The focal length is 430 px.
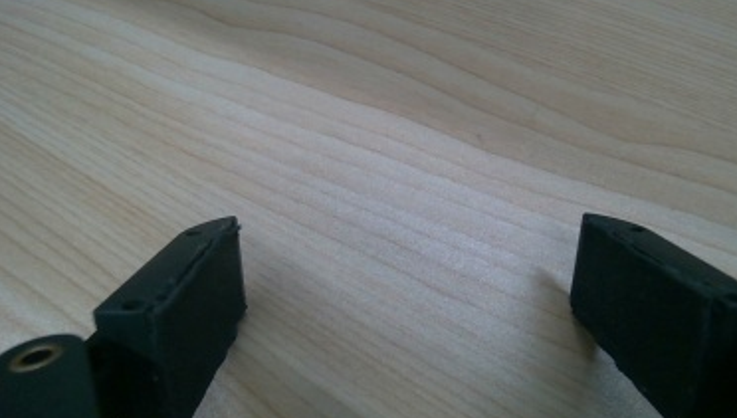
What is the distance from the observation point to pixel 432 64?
0.463 ft

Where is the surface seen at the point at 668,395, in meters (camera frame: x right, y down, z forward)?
(0.044, 0.027, 0.063)

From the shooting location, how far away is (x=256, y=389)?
9.4 cm

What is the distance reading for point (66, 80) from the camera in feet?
0.454

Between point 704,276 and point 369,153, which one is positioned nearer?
point 704,276

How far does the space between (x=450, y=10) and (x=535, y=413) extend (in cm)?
13.1

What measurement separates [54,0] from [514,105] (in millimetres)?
168

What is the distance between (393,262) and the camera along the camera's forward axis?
10.8cm

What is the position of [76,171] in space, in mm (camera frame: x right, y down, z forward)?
(-82, -11, 121)

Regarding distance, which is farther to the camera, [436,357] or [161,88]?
[161,88]

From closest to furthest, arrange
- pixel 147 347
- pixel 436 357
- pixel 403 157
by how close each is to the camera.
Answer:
pixel 147 347 < pixel 436 357 < pixel 403 157

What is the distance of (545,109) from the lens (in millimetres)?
131

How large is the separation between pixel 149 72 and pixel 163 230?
2.36 inches

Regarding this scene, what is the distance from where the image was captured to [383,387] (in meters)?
0.094

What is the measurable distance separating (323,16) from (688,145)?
12.4cm

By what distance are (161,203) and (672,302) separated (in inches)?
4.52

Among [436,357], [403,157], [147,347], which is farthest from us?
[403,157]

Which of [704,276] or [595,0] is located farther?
[595,0]

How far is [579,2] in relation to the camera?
0.156 m

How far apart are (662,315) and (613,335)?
0.044ft

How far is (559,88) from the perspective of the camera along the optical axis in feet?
0.446

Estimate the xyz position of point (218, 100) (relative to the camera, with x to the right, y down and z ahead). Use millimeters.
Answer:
(-46, -34, 134)

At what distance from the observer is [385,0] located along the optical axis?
157mm
